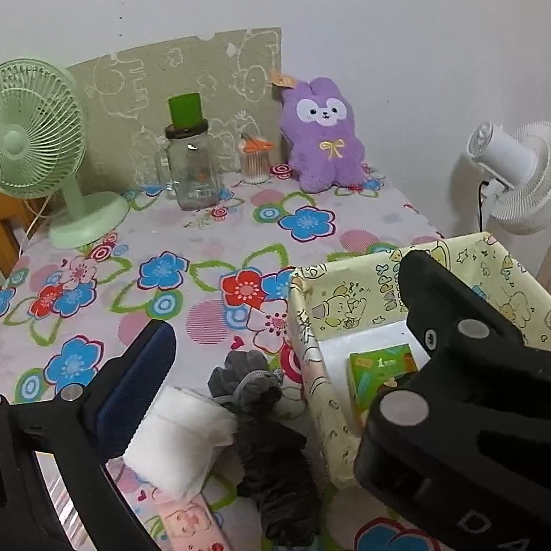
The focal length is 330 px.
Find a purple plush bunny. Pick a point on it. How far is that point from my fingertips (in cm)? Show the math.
Where the fingertips would meet: pixel (309, 314), depth ≈ 13.1 cm
Purple plush bunny: pixel (317, 123), depth ≈ 54.8 cm
Ahead = object depth - fingertip depth = 54.8 - 13.1 = 41.7 cm
Right of the fingertips ≈ 1.2 cm
Down from the fingertips ≈ -21.4 cm
Straight-line distance = sqrt(ahead^2 + right^2 + down^2) = sqrt(41.7^2 + 1.2^2 + (-21.4)^2) = 46.9 cm
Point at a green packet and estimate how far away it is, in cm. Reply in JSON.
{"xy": [382, 370], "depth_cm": 24.3}
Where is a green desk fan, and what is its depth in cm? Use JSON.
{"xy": [34, 128], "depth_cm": 30.8}
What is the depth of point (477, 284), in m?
0.295
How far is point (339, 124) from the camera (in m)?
0.556
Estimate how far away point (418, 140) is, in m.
0.746
